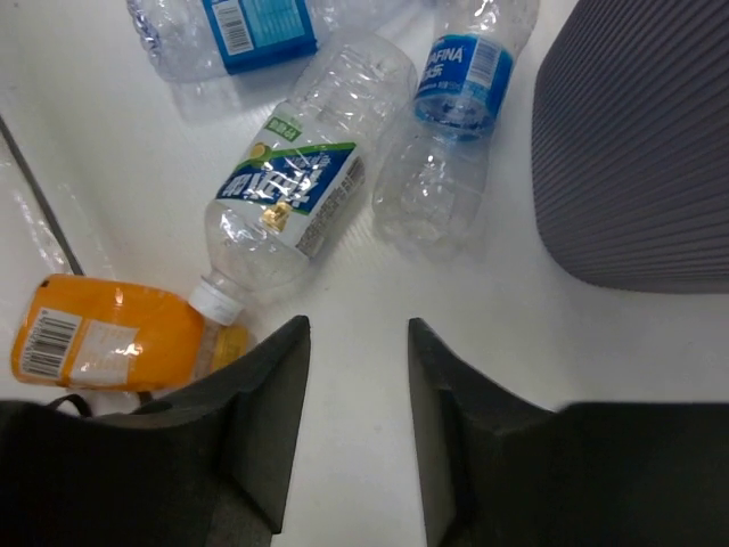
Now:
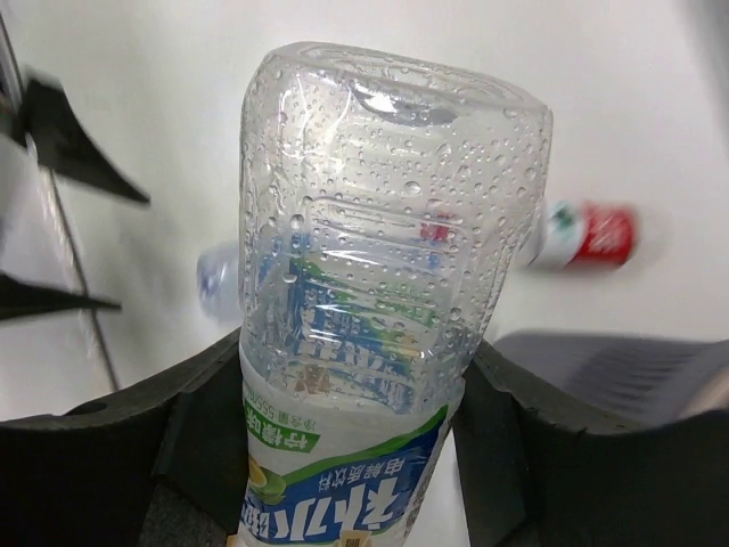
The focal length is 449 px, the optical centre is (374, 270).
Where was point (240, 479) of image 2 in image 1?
on the gripper
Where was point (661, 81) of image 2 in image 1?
out of view
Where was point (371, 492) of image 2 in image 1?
moved
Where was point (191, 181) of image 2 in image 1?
out of view
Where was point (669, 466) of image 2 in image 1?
on the gripper
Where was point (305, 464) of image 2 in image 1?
moved
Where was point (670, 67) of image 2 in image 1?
out of view
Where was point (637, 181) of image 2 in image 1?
out of view
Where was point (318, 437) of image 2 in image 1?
moved
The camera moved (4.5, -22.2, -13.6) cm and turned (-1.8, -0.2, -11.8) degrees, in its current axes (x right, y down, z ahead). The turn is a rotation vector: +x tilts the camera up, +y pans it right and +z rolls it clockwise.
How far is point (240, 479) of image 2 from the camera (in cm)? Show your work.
Match in image 1: it moves with the camera, so can't triangulate
Depth by eye ≈ 10.7 cm
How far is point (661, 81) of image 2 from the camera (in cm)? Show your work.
Match in image 1: out of view, so can't triangulate
Depth by eye ≈ 50.3 cm
